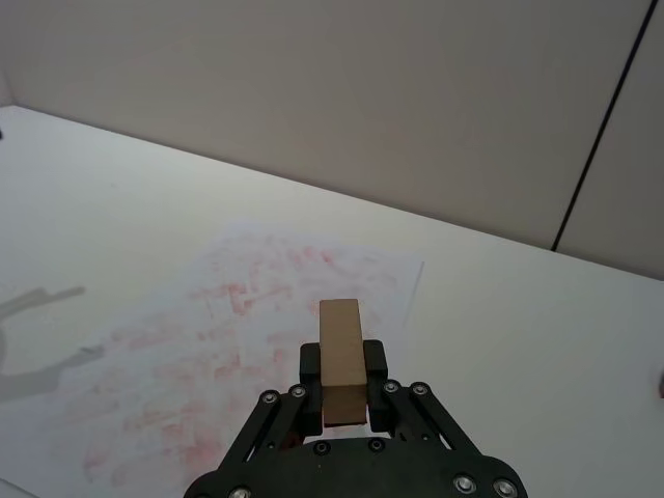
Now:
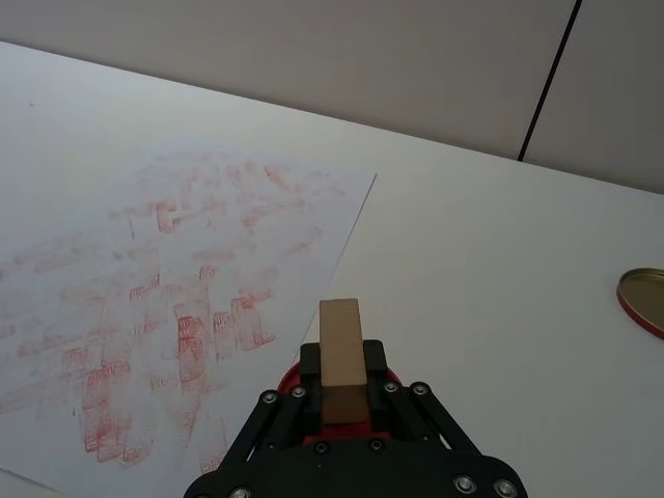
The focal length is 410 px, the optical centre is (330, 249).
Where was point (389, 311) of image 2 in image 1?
[446, 399]
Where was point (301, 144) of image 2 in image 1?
[352, 231]
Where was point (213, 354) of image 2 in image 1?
hidden
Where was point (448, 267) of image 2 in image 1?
[497, 356]
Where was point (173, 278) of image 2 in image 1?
[250, 359]
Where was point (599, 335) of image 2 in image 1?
[647, 432]
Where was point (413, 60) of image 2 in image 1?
[455, 160]
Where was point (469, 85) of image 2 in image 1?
[506, 183]
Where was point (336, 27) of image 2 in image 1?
[386, 130]
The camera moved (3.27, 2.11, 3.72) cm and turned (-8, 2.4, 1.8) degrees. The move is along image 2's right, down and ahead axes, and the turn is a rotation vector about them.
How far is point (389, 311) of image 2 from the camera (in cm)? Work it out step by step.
Same point in image 1: (446, 399)
Lens distortion: small
Without the rotation = (446, 399) rotated by (8, -2.4, -1.8) degrees = (427, 332)
Shift in x = 427 - 389 = 38 px
Pixels from centre = 427 - 330 = 97 px
Depth = (focal length * move right - pixels from centre * move ahead) / shift = (410 * 3.27 - 97 * 3.72) / 38 = (1340.7 - 360.84) / 38 = 979.86 / 38 = 25.8 cm
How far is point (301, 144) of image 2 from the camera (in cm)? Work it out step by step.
Same point in image 1: (352, 231)
Lens distortion: small
Without the rotation = (352, 231) rotated by (8, -2.4, -1.8) degrees = (334, 173)
Shift in x = 334 - 301 = 33 px
Pixels from centre = 334 - 330 = 4 px
Depth = (focal length * move right - pixels from centre * move ahead) / shift = (410 * 3.27 - 4 * 3.72) / 33 = (1340.7 - 14.88) / 33 = 1325.82 / 33 = 40.2 cm
